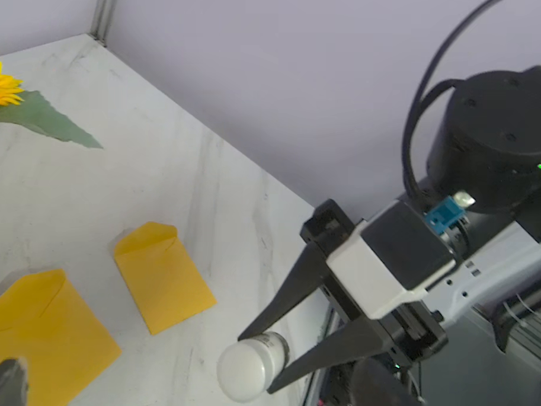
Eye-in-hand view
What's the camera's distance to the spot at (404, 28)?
About 70.0 centimetres
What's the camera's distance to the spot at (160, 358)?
About 47.7 centimetres
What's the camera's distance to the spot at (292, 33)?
About 75.9 centimetres
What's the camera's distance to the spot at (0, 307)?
About 39.5 centimetres
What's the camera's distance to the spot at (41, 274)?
About 42.6 centimetres
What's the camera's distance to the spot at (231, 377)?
About 21.2 centimetres
